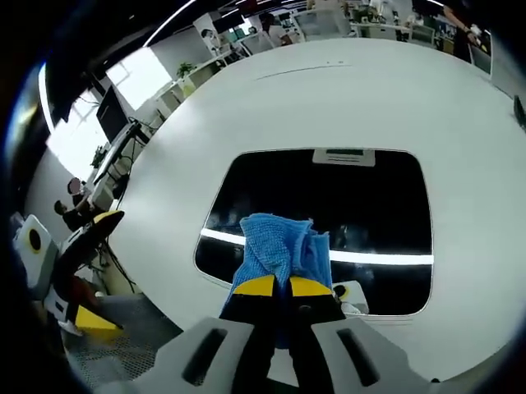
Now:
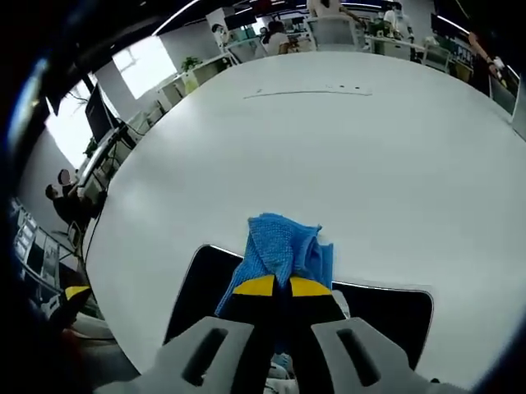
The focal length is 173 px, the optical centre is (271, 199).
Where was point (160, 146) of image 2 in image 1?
[181, 126]
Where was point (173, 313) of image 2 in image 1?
[212, 213]
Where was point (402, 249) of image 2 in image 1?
[384, 133]
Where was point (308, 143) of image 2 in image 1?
[307, 94]
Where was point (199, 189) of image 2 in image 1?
[229, 133]
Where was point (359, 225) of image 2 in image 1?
[349, 124]
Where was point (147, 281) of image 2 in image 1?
[184, 205]
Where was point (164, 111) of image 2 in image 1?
[164, 117]
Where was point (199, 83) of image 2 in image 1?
[196, 86]
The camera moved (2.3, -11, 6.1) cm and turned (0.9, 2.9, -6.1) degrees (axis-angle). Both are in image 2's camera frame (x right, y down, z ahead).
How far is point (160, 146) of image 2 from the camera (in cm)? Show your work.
Same point in image 1: (181, 126)
Lens distortion: too large to triangulate
Depth by eye ≈ 38.8 cm
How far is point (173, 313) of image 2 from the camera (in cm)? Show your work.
Same point in image 1: (212, 213)
Lens distortion: too large to triangulate
Depth by eye ≈ 13.2 cm
